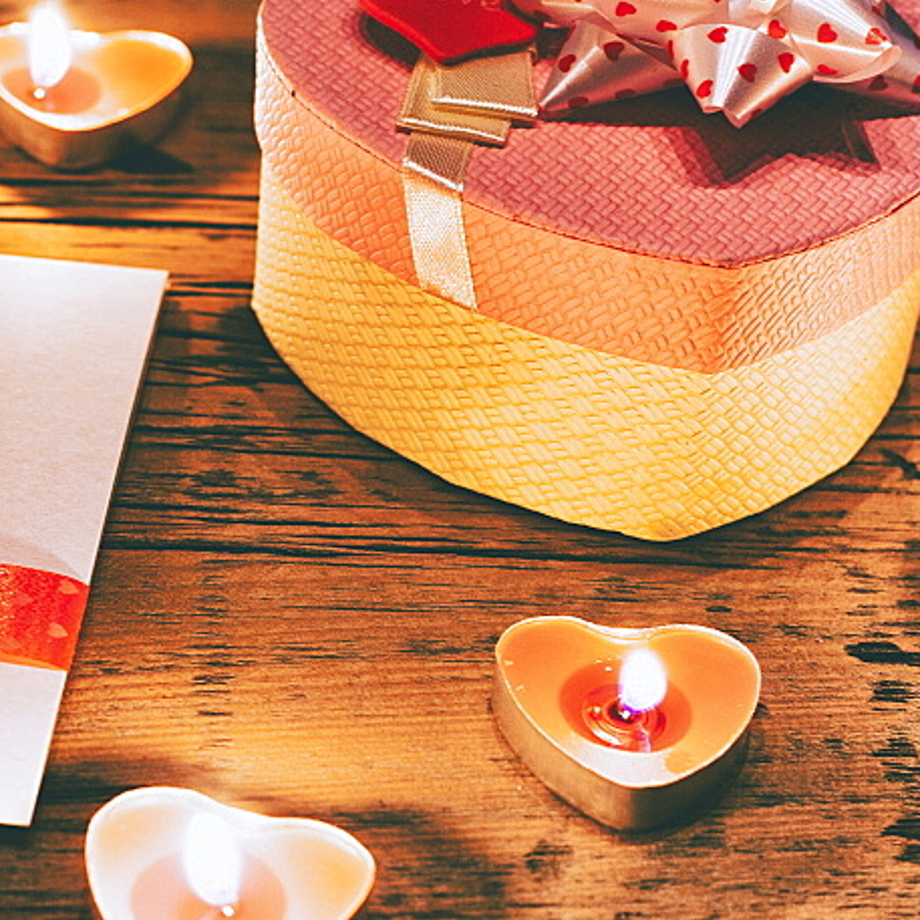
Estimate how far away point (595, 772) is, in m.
0.49
